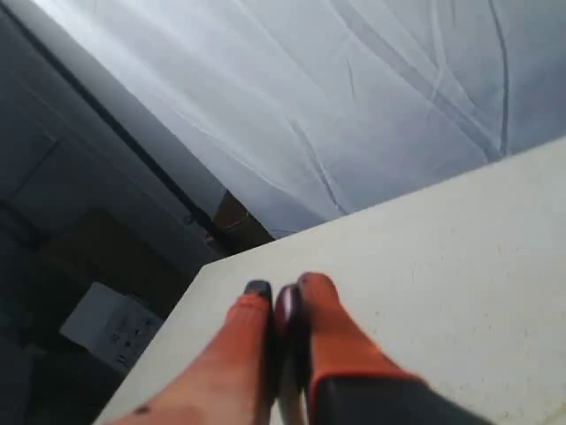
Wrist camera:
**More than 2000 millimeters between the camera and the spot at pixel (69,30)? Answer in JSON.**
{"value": false}

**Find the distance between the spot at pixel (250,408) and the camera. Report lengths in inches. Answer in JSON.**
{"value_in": 2.5}

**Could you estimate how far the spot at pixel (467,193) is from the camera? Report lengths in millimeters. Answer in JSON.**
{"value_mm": 458}

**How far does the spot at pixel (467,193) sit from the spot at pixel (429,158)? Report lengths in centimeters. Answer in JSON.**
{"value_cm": 19.3}

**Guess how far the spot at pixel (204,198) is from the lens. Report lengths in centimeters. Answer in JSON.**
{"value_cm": 123.8}

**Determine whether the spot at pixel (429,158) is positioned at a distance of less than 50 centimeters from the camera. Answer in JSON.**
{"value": false}

